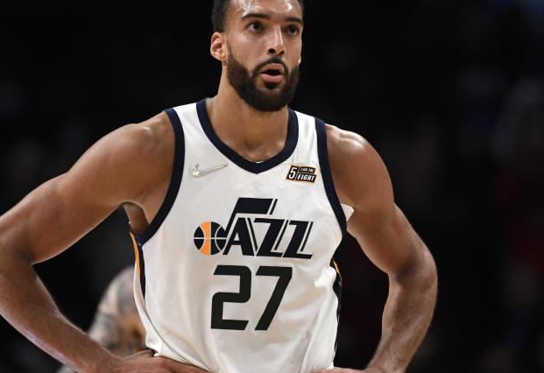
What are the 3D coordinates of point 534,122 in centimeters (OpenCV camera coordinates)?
(237, -58, 2312)

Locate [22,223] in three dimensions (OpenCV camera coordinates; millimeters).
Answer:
(-873, 130, 8946)

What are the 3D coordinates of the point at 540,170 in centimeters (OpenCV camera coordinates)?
(238, -14, 2269)

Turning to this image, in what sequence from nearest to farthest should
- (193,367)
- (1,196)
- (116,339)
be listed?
(193,367) → (116,339) → (1,196)

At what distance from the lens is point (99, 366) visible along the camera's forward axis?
8822 mm

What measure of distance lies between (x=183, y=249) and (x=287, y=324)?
46cm

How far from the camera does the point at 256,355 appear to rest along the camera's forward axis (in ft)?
29.1

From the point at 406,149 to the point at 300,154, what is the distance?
14.5m

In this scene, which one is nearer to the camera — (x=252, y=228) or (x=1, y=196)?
(x=252, y=228)

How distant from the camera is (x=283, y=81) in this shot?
9087 mm

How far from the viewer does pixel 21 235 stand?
29.3 ft

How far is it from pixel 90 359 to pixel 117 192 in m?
0.59

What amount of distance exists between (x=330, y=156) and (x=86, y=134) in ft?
47.6

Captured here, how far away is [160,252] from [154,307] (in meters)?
0.23

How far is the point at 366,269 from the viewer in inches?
872

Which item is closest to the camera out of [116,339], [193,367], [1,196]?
[193,367]

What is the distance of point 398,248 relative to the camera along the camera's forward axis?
986 cm

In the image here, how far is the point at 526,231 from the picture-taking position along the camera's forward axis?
899 inches

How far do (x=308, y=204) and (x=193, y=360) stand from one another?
2.29ft

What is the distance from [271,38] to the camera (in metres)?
8.99

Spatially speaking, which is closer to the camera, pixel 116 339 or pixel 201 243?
pixel 201 243

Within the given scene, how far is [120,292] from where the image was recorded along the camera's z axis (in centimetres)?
1291
